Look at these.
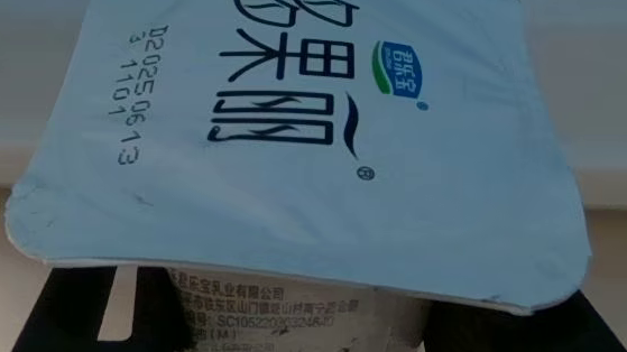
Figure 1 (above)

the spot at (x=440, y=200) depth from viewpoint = 89 mm
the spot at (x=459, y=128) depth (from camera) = 97 mm
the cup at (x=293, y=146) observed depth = 89 mm
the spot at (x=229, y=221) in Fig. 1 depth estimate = 83 mm
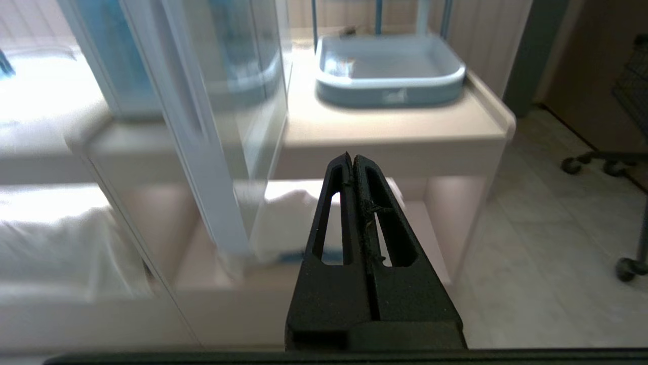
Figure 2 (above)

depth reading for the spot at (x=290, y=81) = 824 mm
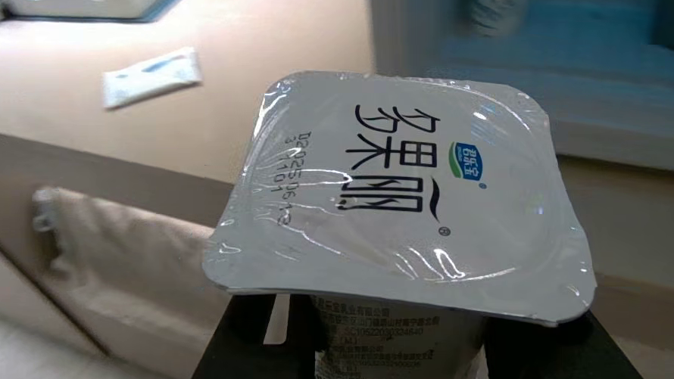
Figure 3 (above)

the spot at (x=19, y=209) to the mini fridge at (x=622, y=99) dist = 1121 mm
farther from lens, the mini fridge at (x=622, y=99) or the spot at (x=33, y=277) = the spot at (x=33, y=277)
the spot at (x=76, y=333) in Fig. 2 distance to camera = 1112 mm
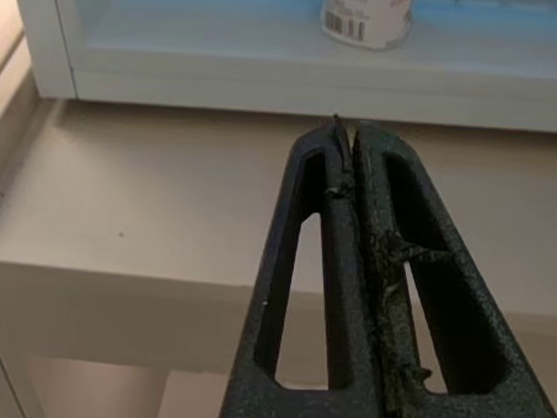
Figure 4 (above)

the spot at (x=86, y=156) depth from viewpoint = 442 mm
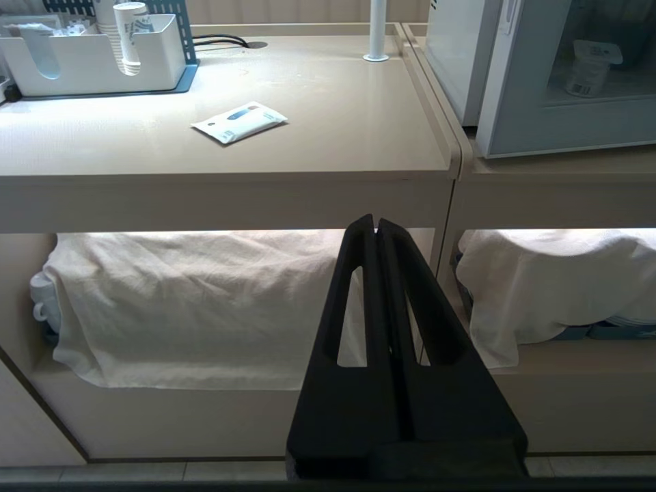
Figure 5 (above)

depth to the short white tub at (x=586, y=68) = 622 mm
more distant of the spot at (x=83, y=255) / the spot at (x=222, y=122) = the spot at (x=83, y=255)
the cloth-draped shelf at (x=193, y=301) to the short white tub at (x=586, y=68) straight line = 802 mm
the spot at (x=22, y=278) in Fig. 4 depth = 400 mm
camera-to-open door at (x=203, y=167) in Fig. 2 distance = 319 mm
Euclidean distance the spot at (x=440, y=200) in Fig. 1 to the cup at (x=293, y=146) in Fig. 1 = 19 mm
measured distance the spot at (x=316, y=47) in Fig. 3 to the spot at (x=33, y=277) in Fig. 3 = 883 mm
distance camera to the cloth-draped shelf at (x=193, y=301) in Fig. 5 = 914 mm
